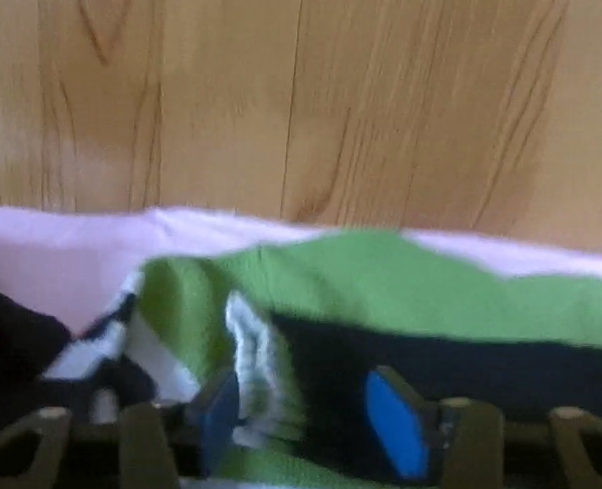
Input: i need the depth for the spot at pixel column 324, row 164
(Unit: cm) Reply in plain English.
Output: 34.4 cm from the camera.
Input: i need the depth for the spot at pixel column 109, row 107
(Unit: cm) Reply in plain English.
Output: 32.5 cm from the camera.
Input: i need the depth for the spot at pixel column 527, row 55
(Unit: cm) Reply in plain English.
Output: 30.2 cm from the camera.
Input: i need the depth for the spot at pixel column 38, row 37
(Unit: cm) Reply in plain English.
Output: 29.7 cm from the camera.
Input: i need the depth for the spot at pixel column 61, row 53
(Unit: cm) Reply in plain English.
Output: 30.4 cm from the camera.
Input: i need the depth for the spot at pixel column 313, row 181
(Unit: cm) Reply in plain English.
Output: 34.9 cm from the camera.
